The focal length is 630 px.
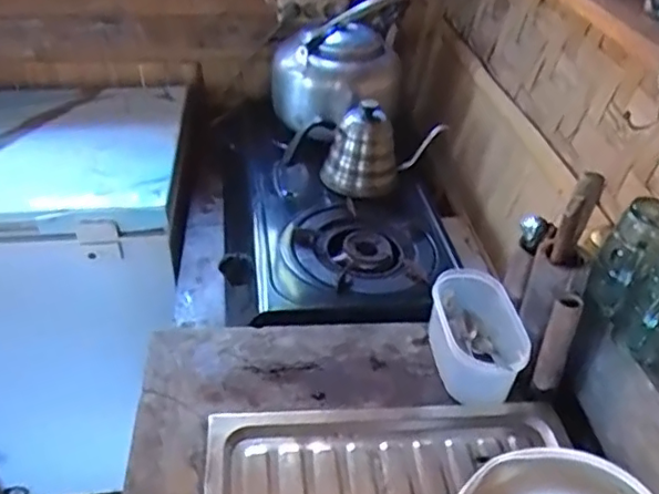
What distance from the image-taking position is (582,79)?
3.099 feet

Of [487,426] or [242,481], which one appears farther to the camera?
[487,426]

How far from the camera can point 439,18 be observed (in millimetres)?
1492

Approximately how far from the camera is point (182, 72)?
152.7cm

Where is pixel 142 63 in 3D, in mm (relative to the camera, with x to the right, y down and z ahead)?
(-444, -435, 1492)

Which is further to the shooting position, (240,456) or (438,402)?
(438,402)

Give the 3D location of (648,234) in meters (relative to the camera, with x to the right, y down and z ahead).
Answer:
(0.338, -0.013, 0.666)

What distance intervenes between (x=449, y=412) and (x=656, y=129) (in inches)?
16.54

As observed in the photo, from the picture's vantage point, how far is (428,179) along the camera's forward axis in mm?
1346

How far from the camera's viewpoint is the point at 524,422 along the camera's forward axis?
29.06 inches

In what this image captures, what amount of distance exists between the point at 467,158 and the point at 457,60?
0.258 meters

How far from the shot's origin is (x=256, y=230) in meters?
1.062

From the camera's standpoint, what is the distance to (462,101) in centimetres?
132.4

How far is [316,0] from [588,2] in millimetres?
943

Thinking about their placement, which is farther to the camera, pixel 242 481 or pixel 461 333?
pixel 461 333

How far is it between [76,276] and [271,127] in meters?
0.472

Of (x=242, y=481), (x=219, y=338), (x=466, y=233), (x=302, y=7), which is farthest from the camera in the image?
(x=302, y=7)

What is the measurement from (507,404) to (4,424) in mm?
1189

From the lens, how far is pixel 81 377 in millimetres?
1395

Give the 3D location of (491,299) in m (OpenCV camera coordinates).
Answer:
(0.212, 0.069, 0.825)

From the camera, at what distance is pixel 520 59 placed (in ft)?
3.629

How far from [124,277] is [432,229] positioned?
58.6 centimetres

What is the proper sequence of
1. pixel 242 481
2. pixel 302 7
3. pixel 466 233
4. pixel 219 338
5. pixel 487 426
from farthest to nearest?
pixel 302 7 > pixel 466 233 > pixel 219 338 > pixel 487 426 > pixel 242 481
